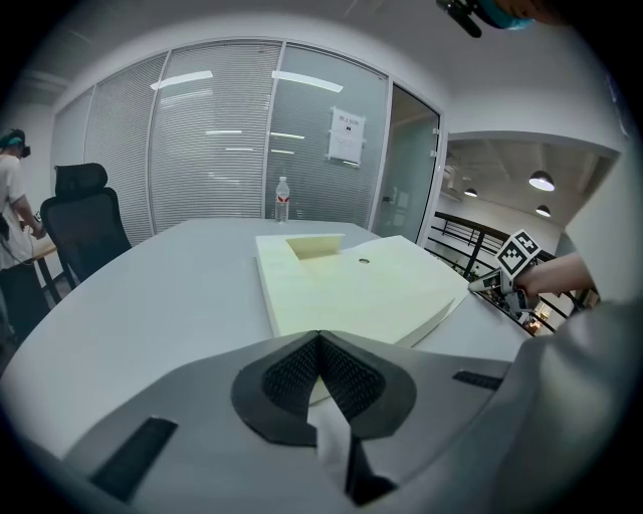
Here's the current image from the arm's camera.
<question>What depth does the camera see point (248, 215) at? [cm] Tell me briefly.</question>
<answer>The camera sees point (248, 215) at a depth of 120.7 centimeters.</answer>
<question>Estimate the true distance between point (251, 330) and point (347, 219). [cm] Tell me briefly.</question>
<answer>In the real scene, point (251, 330) and point (347, 219) are separated by 147.1 centimeters, point to point.</answer>
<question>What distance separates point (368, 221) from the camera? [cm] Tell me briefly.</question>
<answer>Point (368, 221) sits 159.2 centimeters from the camera.</answer>
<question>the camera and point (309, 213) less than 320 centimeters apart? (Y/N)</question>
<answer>Y.</answer>
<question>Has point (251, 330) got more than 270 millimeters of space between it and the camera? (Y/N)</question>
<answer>N.</answer>
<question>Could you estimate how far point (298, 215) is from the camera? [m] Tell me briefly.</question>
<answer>Seen from the camera, point (298, 215) lies at a depth of 1.349 meters.</answer>
